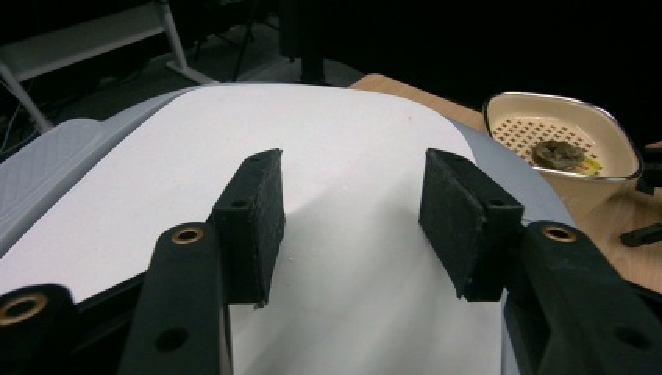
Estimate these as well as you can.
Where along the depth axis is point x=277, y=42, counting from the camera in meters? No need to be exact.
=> 2.2 m.
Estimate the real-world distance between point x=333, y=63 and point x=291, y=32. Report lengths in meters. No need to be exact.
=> 0.3 m.
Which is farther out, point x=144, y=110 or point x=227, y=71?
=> Point x=227, y=71.
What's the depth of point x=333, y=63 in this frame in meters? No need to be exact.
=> 1.8 m.
